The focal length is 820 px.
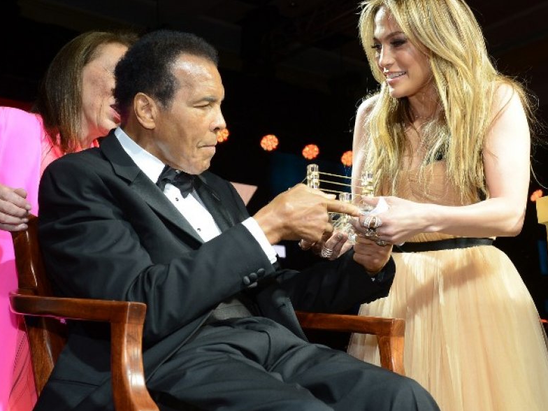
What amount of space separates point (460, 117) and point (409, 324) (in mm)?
628

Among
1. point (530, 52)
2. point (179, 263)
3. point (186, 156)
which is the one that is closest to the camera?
point (179, 263)

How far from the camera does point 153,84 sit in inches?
83.5

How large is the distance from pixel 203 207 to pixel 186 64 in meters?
0.37

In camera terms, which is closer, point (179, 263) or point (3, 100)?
point (179, 263)

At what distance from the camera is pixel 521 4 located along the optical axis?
828cm

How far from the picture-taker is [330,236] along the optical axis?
6.92 ft

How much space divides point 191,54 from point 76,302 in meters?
0.73

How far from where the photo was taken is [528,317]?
2330 mm

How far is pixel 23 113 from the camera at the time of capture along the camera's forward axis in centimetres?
257

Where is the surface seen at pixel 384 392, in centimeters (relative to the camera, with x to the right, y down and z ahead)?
(23, 40, 174)

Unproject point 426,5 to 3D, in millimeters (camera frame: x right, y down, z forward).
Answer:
(459, -602, 2483)

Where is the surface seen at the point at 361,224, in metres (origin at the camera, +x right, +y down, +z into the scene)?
(0.22, 0.05, 2.02)

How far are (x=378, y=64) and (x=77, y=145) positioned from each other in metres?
1.00

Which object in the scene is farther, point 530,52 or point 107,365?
point 530,52

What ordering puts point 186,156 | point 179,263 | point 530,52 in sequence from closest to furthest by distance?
point 179,263
point 186,156
point 530,52

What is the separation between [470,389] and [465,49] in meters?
1.01

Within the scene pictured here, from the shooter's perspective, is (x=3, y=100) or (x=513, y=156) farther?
(x=3, y=100)

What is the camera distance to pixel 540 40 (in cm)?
881

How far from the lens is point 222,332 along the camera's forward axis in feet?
6.12

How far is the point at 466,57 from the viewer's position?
2482 mm

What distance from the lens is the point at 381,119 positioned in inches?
104

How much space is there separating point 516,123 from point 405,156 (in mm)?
358
